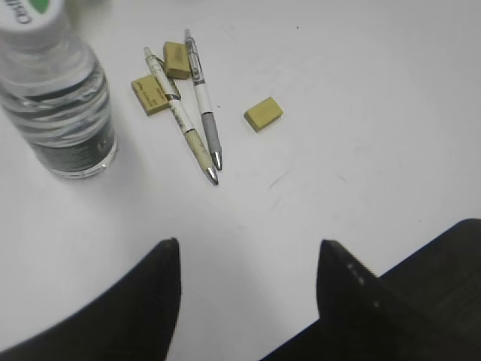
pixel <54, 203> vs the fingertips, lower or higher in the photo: Higher
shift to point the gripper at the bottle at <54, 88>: Left 9 cm; up 5 cm
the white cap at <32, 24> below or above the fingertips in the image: Above
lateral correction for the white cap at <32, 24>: Left
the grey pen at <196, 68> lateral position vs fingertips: Left 5 cm
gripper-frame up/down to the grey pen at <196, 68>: Up 4 cm
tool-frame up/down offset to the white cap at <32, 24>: Up 8 cm
